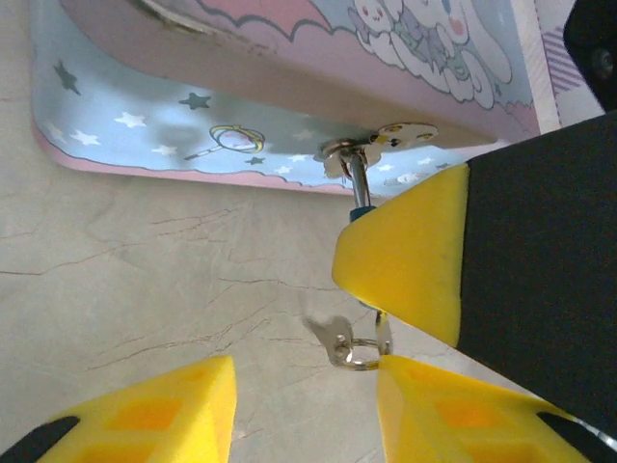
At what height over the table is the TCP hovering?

About 2.2 in.

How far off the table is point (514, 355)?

About 4.1 in.

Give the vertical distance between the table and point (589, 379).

About 4.5 in.

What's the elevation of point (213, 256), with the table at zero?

About 0.0 in.

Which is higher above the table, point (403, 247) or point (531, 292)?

Point (531, 292).

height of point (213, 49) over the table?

About 3.0 in.

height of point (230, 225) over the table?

About 0.0 in.

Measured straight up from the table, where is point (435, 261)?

About 3.7 in.

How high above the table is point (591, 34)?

About 4.3 in.

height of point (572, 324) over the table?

About 4.4 in.

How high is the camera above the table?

About 5.2 in.

